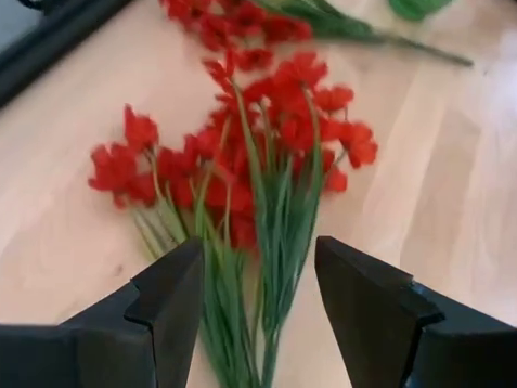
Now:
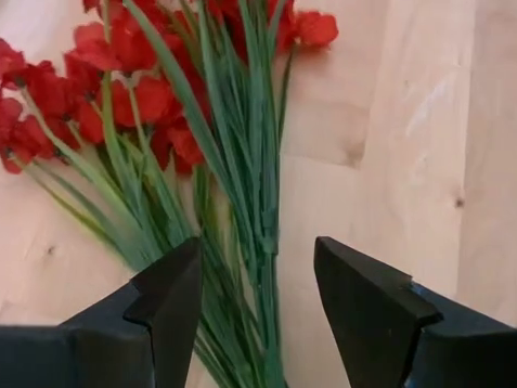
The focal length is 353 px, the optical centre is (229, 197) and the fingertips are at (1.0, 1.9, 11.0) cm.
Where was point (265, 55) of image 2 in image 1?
[318, 189]
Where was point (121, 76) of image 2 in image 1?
[222, 174]
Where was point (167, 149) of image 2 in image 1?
[232, 231]
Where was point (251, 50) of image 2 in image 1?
[314, 183]
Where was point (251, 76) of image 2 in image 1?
[307, 198]
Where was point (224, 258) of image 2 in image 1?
[246, 311]
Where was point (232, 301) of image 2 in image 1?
[246, 350]
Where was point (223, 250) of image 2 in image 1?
[248, 307]
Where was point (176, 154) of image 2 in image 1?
[237, 236]
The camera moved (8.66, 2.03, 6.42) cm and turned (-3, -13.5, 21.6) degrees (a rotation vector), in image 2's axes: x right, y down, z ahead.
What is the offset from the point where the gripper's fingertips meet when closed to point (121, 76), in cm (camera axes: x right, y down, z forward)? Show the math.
In image 1: (222, 174)
Lens distortion: small
Without the rotation = (222, 174) rotated by (3, 13.5, -21.6) degrees = (293, 144)
Shift in x = 293 - 121 = 172 px
Pixels from centre = 293 - 229 = 64 px
Depth = (focal length * move right - pixels from centre * move ahead) / shift = (353 * 8.66 - 64 * 6.42) / 172 = (3056.98 - 410.88) / 172 = 2646.1 / 172 = 15.4 cm
Right of the camera = (x - centre x) * depth / focal length = (121 - 229) * 15.4 / 353 = -4.7 cm
Down from the camera = (y - centre y) * depth / focal length = (76 - 197) * 15.4 / 353 = -5.3 cm
From the fingertips = (right, down, depth) - fingertips = (-4.7, -5.3, 15.4) - (1.0, 1.9, 11.0) = (-5.7, -7.2, 4.4) cm
Between the fingers? no
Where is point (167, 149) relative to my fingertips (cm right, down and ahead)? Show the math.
In image 1: (232, 231)
Lens distortion: small
Without the rotation = (232, 231) rotated by (3, 13.5, -21.6) degrees = (324, 194)
Shift in x = 324 - 167 = 157 px
Pixels from centre = 324 - 229 = 95 px
Depth = (focal length * move right - pixels from centre * move ahead) / shift = (353 * 8.66 - 95 * 6.42) / 157 = (3056.98 - 609.9) / 157 = 2447.08 / 157 = 15.6 cm
Right of the camera = (x - centre x) * depth / focal length = (167 - 229) * 15.6 / 353 = -2.7 cm
Down from the camera = (y - centre y) * depth / focal length = (149 - 197) * 15.6 / 353 = -2.1 cm
From the fingertips = (right, down, depth) - fingertips = (-2.7, -2.1, 15.6) - (1.0, 1.9, 11.0) = (-3.7, -4.0, 4.6) cm
Between the fingers? no
